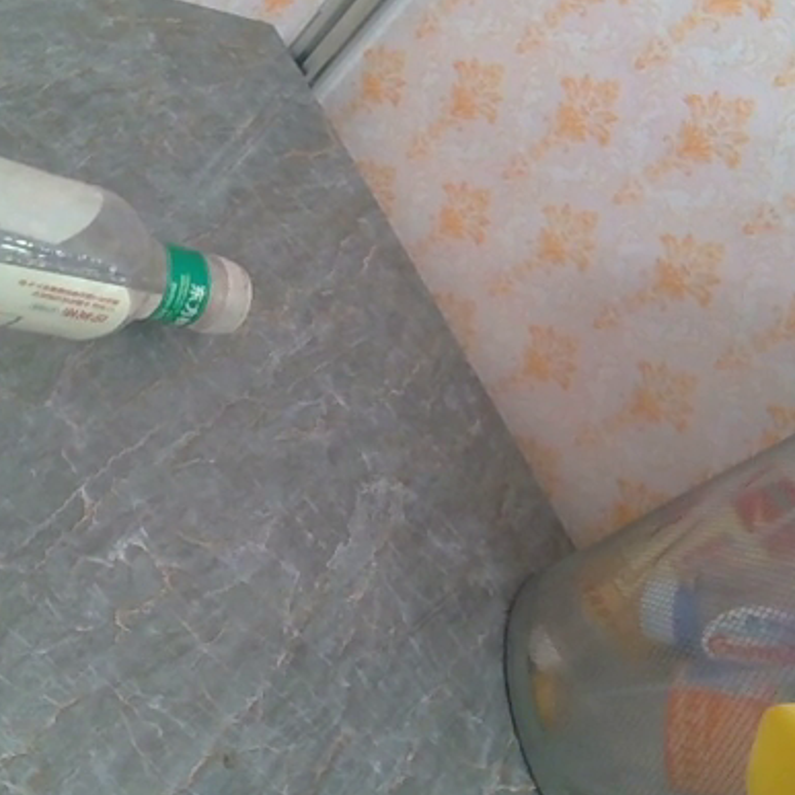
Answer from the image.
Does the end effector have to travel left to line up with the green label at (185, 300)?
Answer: yes
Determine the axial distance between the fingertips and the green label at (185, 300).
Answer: ~12.5 in
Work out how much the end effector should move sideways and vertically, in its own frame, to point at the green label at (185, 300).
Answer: left 3.2 in; down 1.5 in
